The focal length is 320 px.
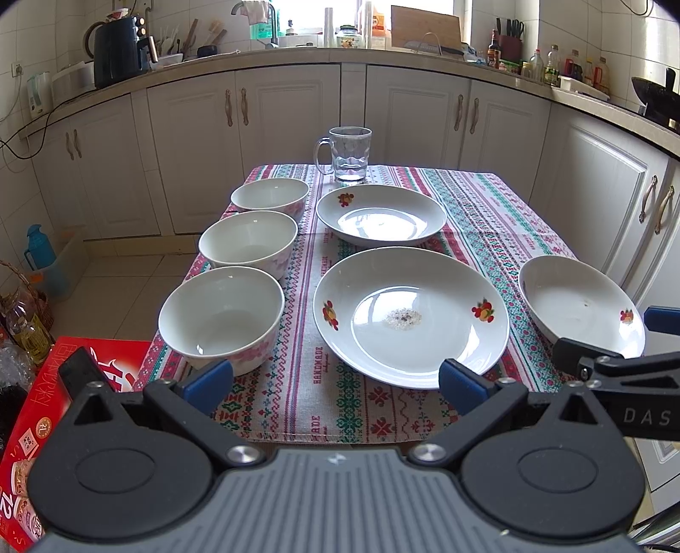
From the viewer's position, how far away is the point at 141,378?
0.797 feet

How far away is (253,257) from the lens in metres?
0.372

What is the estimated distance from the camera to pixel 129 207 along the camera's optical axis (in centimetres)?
119.7

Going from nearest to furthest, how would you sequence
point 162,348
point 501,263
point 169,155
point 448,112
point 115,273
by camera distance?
point 162,348, point 501,263, point 448,112, point 169,155, point 115,273

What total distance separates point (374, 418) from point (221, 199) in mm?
1191

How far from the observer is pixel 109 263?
1.307 m

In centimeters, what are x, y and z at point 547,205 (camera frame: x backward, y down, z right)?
(-104.4, -32.6, 85.1)

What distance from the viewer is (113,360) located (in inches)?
15.97

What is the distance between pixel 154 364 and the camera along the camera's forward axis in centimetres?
25.6

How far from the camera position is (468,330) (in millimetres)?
282

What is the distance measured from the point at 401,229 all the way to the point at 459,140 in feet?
2.812

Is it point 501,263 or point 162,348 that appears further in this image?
point 501,263

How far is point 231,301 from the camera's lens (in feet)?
0.943

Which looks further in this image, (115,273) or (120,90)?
(115,273)

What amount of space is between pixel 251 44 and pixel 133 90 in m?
0.635

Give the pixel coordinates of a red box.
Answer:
(38, 425)

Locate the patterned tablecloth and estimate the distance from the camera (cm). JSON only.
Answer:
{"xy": [297, 383], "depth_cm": 24.9}

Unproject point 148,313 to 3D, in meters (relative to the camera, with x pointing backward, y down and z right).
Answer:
(-1.074, 0.104, -0.728)

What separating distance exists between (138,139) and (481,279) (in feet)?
4.329

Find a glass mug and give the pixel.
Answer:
[346, 153]
